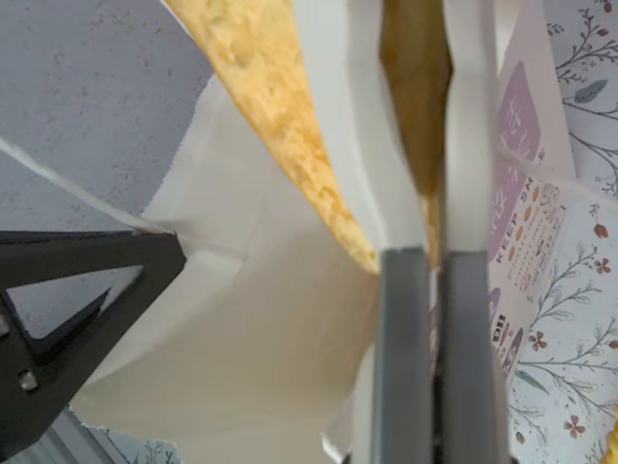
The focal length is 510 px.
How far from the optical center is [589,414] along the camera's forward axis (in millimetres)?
344

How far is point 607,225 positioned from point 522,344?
0.11 meters

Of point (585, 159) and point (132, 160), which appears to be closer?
point (585, 159)

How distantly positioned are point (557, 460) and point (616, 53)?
0.32 metres

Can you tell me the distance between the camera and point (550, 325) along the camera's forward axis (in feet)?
1.22

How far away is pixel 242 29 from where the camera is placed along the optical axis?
11.9cm

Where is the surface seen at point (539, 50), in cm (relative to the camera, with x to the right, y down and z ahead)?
(9.5, -7.0, 18.9)

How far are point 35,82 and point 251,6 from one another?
0.51 metres

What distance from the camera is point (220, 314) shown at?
25.5 centimetres

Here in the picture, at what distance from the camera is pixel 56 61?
1.833 feet

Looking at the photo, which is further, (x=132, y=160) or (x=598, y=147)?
(x=132, y=160)

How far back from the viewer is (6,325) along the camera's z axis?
19.8 cm

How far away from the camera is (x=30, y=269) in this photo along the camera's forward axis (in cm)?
19.6

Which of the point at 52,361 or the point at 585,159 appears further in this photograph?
the point at 585,159

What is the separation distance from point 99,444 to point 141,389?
0.42 metres

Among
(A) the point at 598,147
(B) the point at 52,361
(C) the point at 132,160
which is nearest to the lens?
(B) the point at 52,361

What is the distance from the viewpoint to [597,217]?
365 mm

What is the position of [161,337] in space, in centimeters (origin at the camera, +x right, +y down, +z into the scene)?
(-5.9, 4.1, 24.4)

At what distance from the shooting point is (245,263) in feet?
0.83

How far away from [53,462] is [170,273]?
503 millimetres

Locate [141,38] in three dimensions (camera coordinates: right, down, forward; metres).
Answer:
(-0.172, -0.199, 0.598)

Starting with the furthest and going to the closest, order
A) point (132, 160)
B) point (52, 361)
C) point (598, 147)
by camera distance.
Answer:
point (132, 160)
point (598, 147)
point (52, 361)
